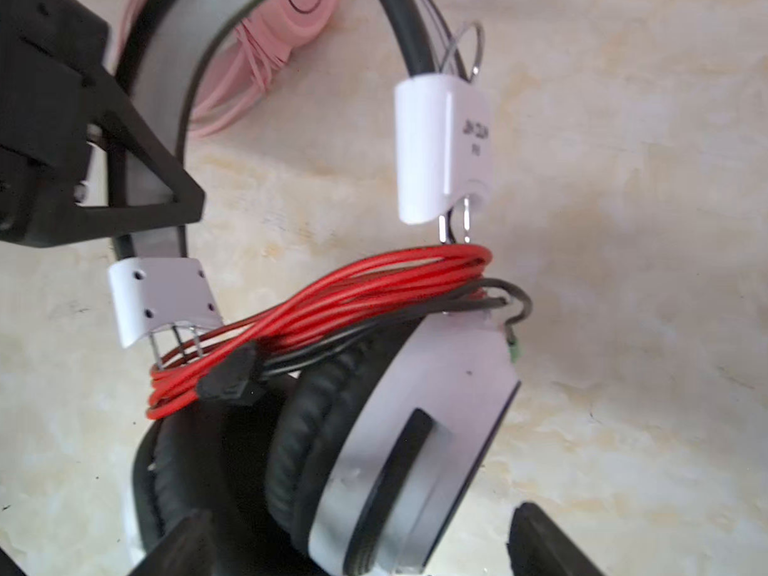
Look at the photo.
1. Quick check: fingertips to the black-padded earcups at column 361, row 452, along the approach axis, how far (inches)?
0.6 in
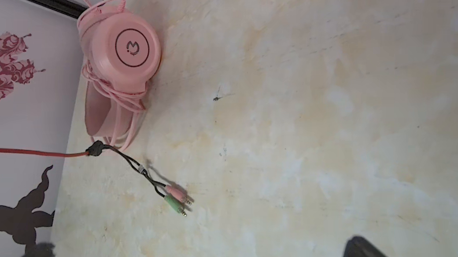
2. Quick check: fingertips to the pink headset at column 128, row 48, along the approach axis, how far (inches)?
13.1 in
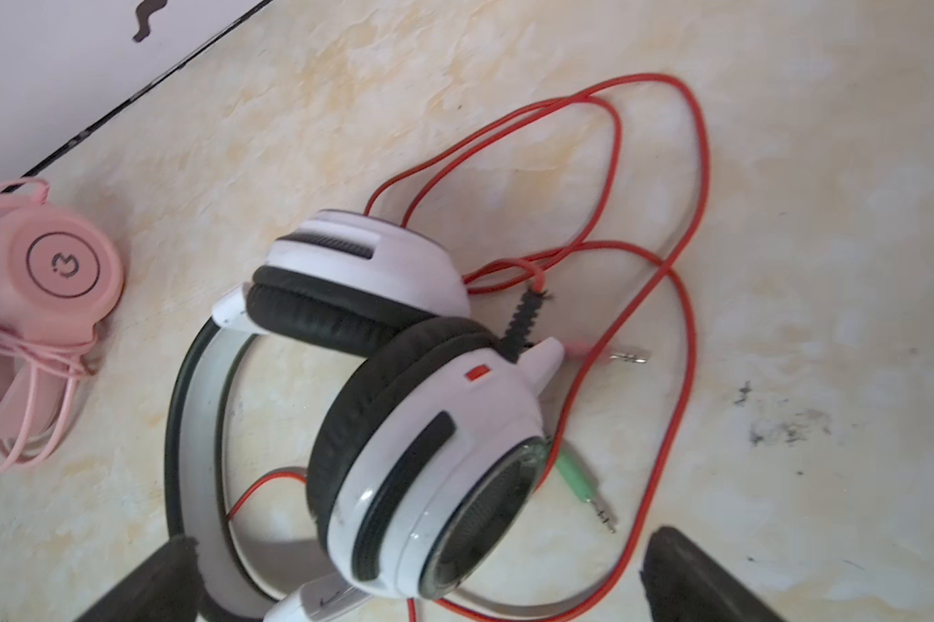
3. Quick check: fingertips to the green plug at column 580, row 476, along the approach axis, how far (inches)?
3.2 in
